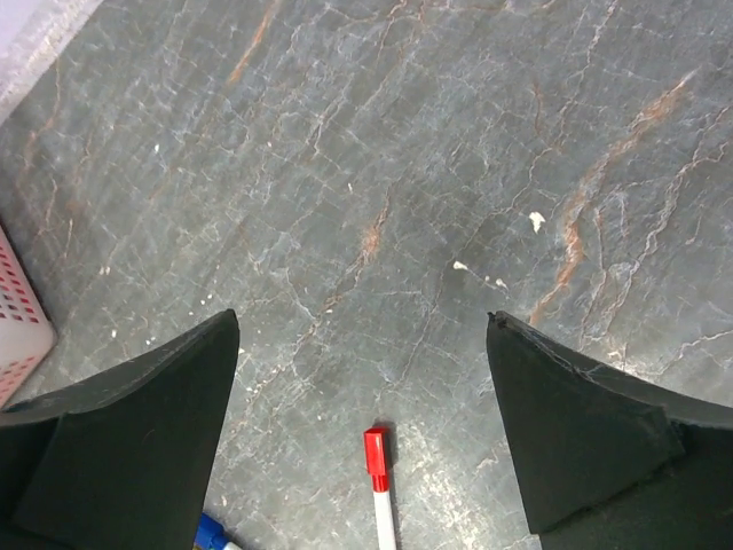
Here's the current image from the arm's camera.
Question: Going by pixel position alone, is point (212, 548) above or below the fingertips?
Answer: Below.

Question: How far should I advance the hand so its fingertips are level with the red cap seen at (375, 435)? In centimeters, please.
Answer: 0.8 cm.

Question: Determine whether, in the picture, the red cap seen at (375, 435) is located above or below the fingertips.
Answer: Below.

